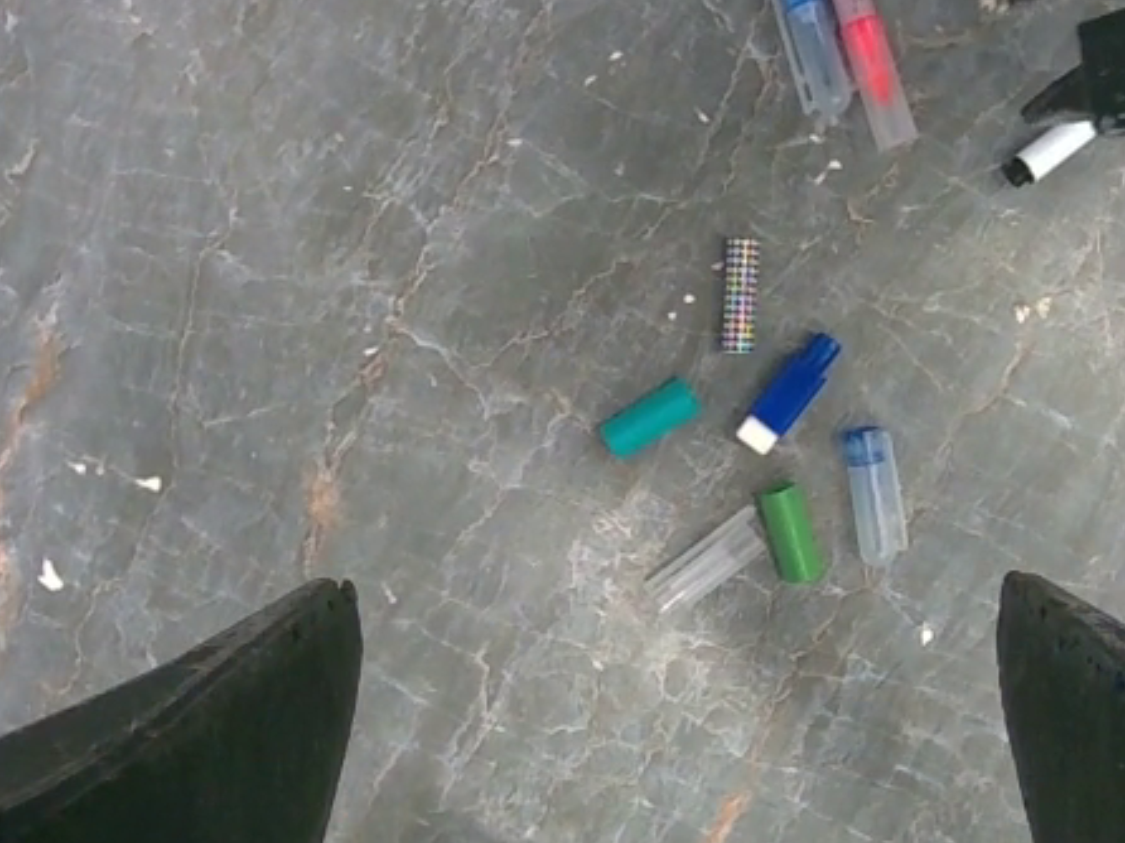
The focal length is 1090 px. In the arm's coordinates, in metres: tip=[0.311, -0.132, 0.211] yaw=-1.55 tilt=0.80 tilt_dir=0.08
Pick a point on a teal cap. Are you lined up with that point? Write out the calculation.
Teal cap: pixel (667, 407)
Where the gripper would land, going straight down: (715, 467)
Error right in the picture ≈ -0.015 m
Error up in the picture ≈ 0.019 m
Picture right, in the arm's axes = (cos(yaw), sin(yaw)) = (cos(-1.55), sin(-1.55)) = (0.021, -1.000)
Picture up, in the arm's axes = (-sin(yaw), cos(yaw)) = (1.000, 0.021)
Move = error right × picture right + error up × picture up = -0.015 × (0.021, -1.000) + 0.019 × (1.000, 0.021) = (0.019, 0.015) m
Goal = tip + move = (0.311, -0.132) + (0.019, 0.015) = (0.330, -0.117) m
Length of the move = √(0.019² + 0.015²) = 0.024 m
Lined up (within 0.02 m)? 0.024 ≥ 0.02, so no
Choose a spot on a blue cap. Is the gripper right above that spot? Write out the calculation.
Blue cap: pixel (785, 397)
Where the gripper would land, going straight down: (715, 467)
Error right in the picture ≈ 0.022 m
Error up in the picture ≈ 0.023 m
Picture right, in the arm's axes = (cos(yaw), sin(yaw)) = (cos(-1.55), sin(-1.55)) = (0.021, -1.000)
Picture up, in the arm's axes = (-sin(yaw), cos(yaw)) = (1.000, 0.021)
Move = error right × picture right + error up × picture up = 0.022 × (0.021, -1.000) + 0.023 × (1.000, 0.021) = (0.023, -0.022) m
Goal = tip + move = (0.311, -0.132) + (0.023, -0.022) = (0.334, -0.154) m
Length of the move = √(0.023² + (-0.022)²) = 0.032 m
Lined up (within 0.02 m)? 0.032 ≥ 0.02, so no
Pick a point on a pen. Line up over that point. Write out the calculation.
Pen: pixel (800, 3)
Where the gripper would land, going straight down: (715, 467)
Error right in the picture ≈ 0.027 m
Error up in the picture ≈ 0.139 m
Picture right, in the arm's axes = (cos(yaw), sin(yaw)) = (cos(-1.55), sin(-1.55)) = (0.021, -1.000)
Picture up, in the arm's axes = (-sin(yaw), cos(yaw)) = (1.000, 0.021)
Move = error right × picture right + error up × picture up = 0.027 × (0.021, -1.000) + 0.139 × (1.000, 0.021) = (0.140, -0.024) m
Goal = tip + move = (0.311, -0.132) + (0.140, -0.024) = (0.451, -0.156) m
Length of the move = √(0.140² + (-0.024)²) = 0.142 m
Lined up before the move (within 0.02 m)? 0.142 ≥ 0.02, so no
